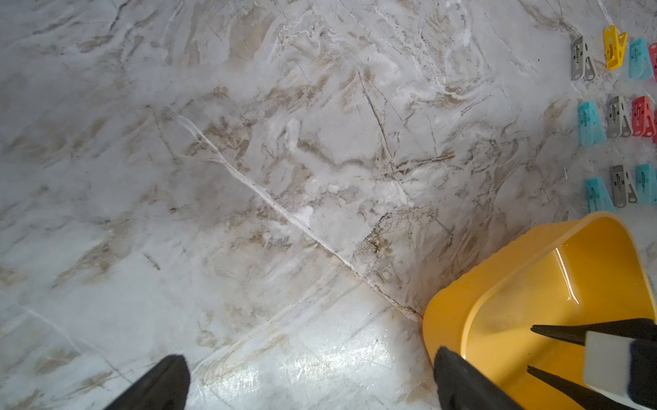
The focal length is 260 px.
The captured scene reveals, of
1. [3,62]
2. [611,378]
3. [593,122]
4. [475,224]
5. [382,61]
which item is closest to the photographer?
[611,378]

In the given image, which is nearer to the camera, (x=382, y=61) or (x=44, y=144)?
(x=44, y=144)

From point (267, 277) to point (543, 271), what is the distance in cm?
33.2

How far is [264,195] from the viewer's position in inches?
9.14

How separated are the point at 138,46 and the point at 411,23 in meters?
0.27

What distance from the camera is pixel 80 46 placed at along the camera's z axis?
0.20 metres

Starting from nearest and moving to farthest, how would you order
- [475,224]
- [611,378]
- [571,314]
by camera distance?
[611,378] → [475,224] → [571,314]

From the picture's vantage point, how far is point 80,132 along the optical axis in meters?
0.19

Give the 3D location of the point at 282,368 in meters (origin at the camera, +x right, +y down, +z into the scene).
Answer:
(-0.041, 0.137, 0.222)

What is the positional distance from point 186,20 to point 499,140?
353mm

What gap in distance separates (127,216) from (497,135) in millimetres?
394

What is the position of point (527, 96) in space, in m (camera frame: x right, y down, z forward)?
(0.249, -0.127, 0.352)

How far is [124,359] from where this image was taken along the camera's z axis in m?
0.18

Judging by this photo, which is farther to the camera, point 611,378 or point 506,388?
point 506,388

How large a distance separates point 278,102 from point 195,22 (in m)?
0.09

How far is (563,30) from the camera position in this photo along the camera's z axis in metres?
0.39

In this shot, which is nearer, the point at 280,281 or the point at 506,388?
the point at 280,281

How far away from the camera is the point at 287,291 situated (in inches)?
9.06

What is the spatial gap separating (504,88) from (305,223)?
0.30 metres

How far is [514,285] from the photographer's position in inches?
12.34

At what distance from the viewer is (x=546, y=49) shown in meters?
0.37

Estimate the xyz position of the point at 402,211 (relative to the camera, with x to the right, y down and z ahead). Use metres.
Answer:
(0.076, 0.008, 0.277)

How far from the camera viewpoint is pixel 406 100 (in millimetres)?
292
